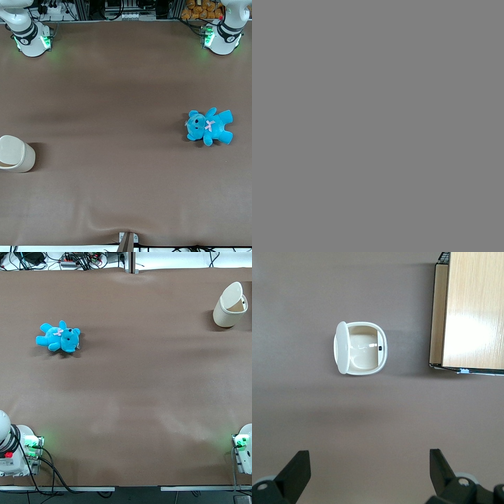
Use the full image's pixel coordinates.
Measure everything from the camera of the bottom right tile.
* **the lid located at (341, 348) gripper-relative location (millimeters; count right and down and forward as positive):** [-94, -82, 340]
